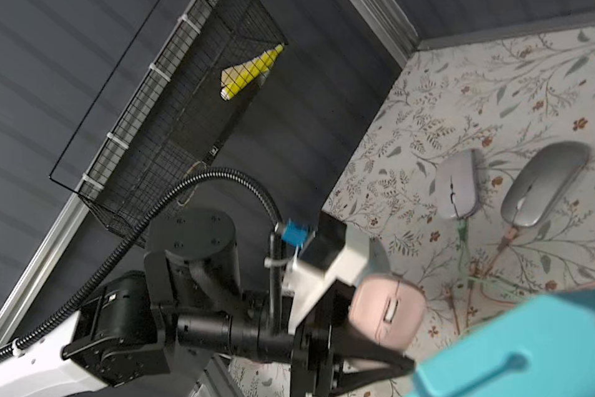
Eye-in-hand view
Question: Determine the physical width of the grey mouse. Answer in millimetres. Roughly is fine. Digits only.
Answer: 55

